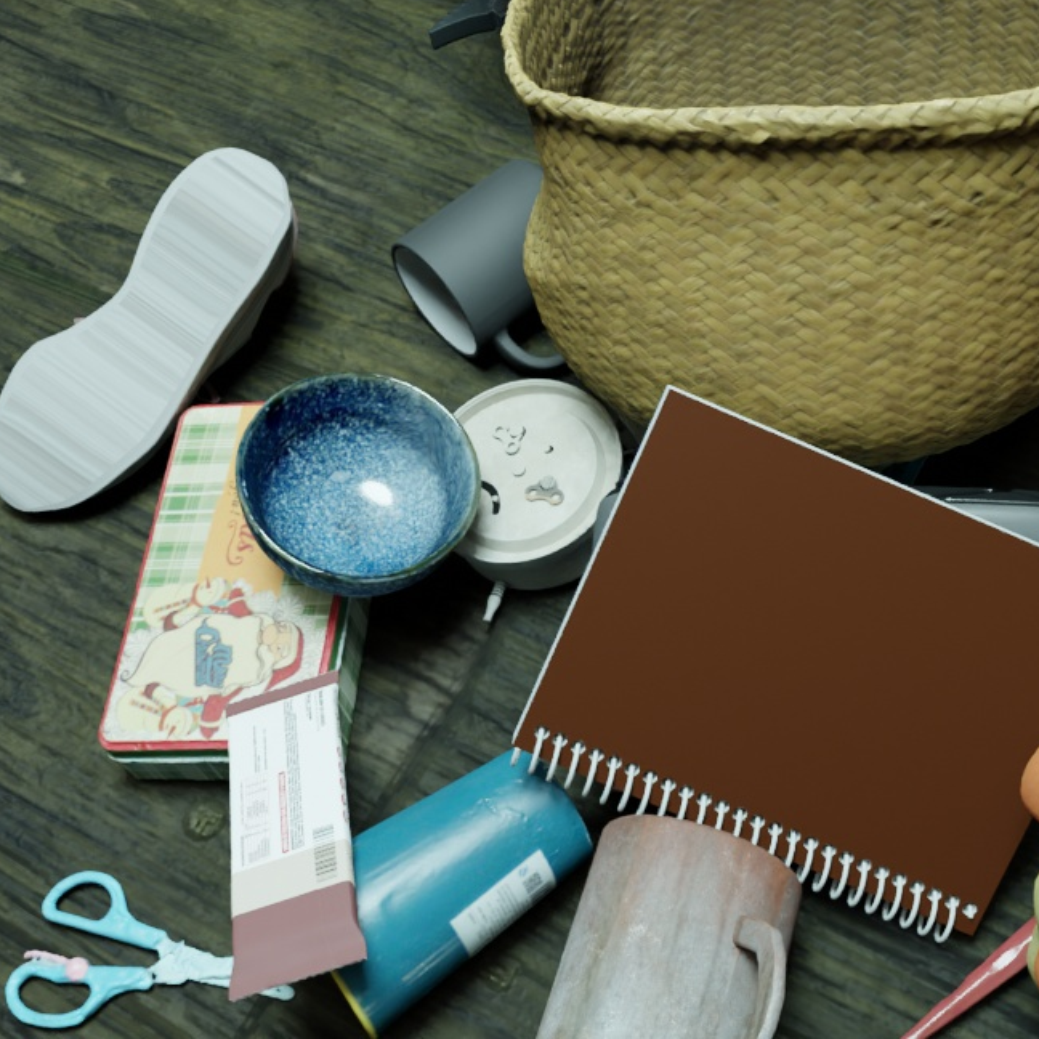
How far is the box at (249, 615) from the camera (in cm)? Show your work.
Opposite edges: (258, 404), (166, 778)
Physical span ≈ 19.7 cm
Apparent span = √((258 − 166)² + (778 − 404)²) = 385 px
Focal length ≈ 1470 px
Depth = focal length × physical span ÷ apparent span = 1470 × 19.7 ÷ 385 = 75.2 cm
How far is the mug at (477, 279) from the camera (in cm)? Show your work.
Opposite edges: (523, 159), (523, 370)
Physical span ≈ 11.9 cm
Apparent span = 370 − 159 = 211 px
Depth = focal length × physical span ÷ apparent span = 1470 × 11.9 ÷ 211 = 82.9 cm
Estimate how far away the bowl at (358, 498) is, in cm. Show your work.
Opposite edges: (235, 481), (480, 481)
Physical span ≈ 11.8 cm
Apparent span = 480 − 235 = 245 px
Depth = focal length × physical span ÷ apparent span = 1470 × 11.8 ÷ 245 = 70.8 cm
